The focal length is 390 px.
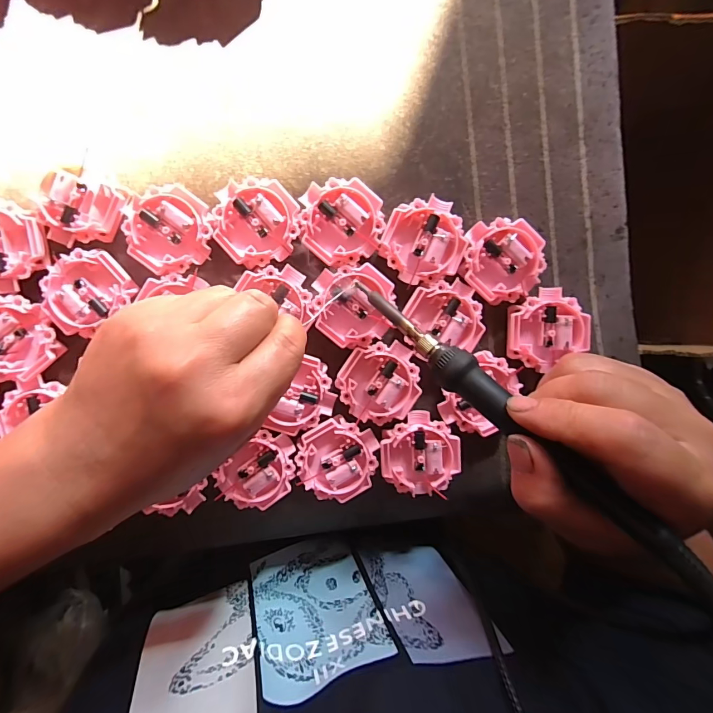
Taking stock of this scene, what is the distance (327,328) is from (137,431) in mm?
130

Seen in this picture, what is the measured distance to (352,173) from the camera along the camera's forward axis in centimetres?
25.1

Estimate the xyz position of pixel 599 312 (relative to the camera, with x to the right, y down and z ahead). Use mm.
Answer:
(167, -32, 281)

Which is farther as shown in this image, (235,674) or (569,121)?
(569,121)

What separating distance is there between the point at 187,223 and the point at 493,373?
216 millimetres

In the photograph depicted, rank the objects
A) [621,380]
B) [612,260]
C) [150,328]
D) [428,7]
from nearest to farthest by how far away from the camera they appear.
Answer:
[150,328] → [621,380] → [428,7] → [612,260]

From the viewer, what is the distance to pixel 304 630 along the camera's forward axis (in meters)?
0.256

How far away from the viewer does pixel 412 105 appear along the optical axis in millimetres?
249

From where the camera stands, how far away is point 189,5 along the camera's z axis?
0.747ft

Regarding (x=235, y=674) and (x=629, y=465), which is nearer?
(x=629, y=465)

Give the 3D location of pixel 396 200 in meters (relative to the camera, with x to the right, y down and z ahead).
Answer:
(0.025, -0.103, 0.256)

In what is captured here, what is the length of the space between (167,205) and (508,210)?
22.0cm

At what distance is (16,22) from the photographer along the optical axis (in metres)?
0.219

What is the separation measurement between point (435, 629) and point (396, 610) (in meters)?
0.027

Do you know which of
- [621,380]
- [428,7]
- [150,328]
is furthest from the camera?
[428,7]

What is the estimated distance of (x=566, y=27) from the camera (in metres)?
0.254

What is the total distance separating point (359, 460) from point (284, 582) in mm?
122

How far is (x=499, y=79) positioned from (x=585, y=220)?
0.360 feet

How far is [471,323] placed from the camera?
25.8 cm

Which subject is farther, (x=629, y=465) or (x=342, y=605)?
(x=342, y=605)

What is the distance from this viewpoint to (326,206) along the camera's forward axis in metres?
0.238

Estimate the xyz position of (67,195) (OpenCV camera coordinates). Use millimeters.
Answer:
(-175, -98, 222)

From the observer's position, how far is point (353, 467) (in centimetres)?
26.1
